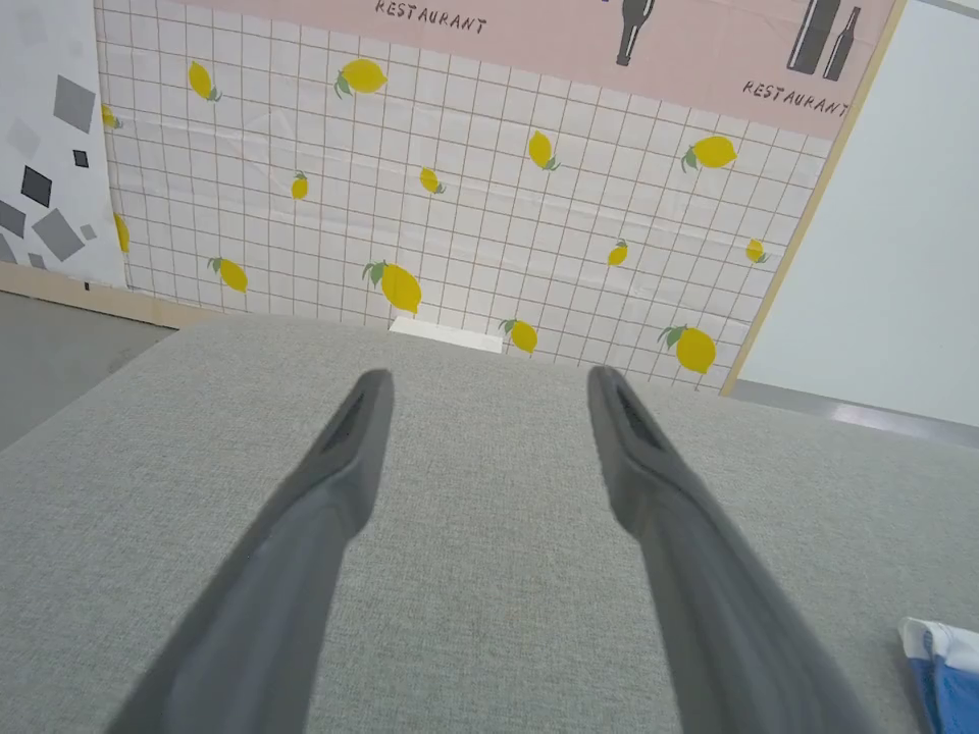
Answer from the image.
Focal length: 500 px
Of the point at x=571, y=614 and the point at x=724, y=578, the point at x=724, y=578 is higher.
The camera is 0.208 meters above the table.
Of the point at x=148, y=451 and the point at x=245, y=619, the point at x=148, y=451 is lower.
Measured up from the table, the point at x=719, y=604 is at 0.157 meters.
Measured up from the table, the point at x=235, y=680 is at 0.149 meters.
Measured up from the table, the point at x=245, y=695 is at 0.147 meters.
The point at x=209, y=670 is 0.150 meters above the table.
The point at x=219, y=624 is 0.150 meters above the table.
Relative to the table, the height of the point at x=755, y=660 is 0.157 meters.
